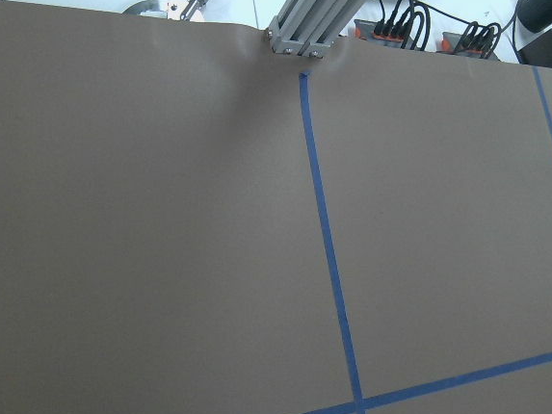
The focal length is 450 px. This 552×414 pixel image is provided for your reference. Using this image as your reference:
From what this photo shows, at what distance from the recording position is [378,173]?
1.662 feet

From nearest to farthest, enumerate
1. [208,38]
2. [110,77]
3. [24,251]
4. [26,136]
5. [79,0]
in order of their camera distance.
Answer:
[24,251], [26,136], [110,77], [208,38], [79,0]

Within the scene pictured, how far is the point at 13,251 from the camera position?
1.137 ft

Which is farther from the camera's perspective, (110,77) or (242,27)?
(242,27)

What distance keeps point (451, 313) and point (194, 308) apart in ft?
0.93

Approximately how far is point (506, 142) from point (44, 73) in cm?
55.5

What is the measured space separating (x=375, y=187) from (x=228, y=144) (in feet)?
0.56

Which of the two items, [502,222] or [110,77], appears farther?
[502,222]

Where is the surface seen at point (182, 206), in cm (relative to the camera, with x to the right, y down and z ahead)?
(-8.6, 0.0, 40.9)

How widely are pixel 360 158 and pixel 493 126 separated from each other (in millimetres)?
227

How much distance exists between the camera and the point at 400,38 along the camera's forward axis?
0.69 m

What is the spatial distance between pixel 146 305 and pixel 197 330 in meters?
0.05

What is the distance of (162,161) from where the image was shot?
41.4 centimetres

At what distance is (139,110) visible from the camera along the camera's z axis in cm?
41.9

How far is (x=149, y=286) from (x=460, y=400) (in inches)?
13.26

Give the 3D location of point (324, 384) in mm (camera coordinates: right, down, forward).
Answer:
(44, 164, 413)

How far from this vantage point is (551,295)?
55.8cm

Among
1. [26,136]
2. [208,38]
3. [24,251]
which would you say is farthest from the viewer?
[208,38]

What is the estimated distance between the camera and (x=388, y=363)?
44.4cm

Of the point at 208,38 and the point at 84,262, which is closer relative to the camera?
the point at 84,262

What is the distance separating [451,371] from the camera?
0.47 m

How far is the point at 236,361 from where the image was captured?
388 millimetres

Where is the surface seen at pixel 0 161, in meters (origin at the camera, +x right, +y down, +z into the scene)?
(-0.224, -0.037, 0.361)
